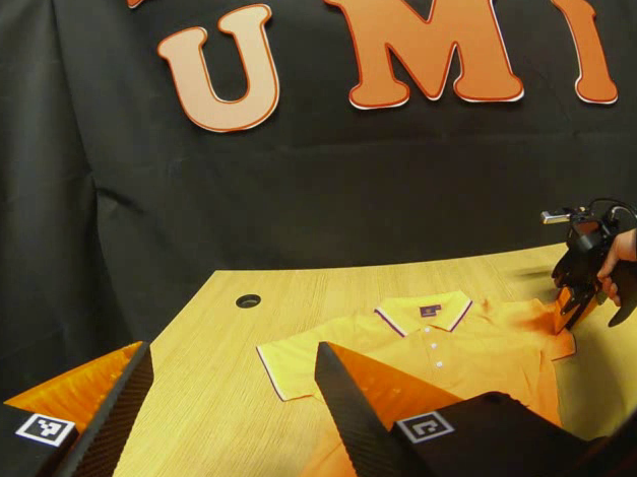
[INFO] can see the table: Yes
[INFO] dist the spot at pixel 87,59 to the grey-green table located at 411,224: Not in this picture
